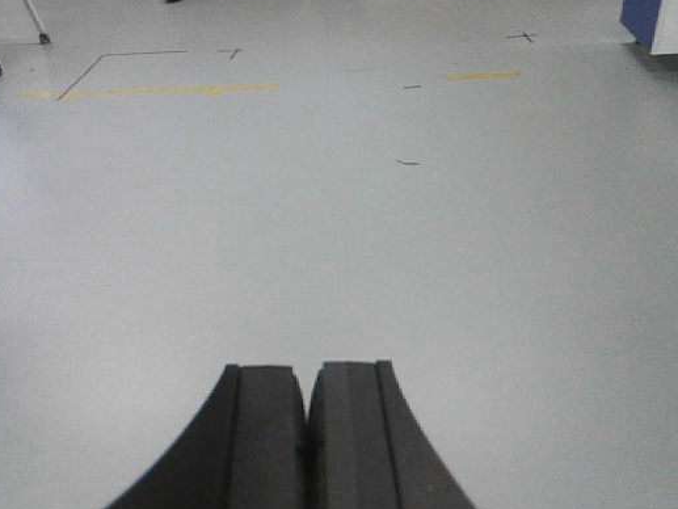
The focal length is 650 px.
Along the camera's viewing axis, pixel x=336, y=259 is 166 centimeters out.
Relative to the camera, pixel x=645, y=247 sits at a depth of 163 centimeters.
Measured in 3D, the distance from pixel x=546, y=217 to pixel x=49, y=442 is 131 centimeters.
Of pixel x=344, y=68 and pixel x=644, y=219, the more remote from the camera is pixel x=344, y=68.
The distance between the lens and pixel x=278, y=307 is 151 centimeters.
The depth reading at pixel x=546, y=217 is 176 centimeters.
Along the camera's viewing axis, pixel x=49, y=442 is 122 centimeters out.
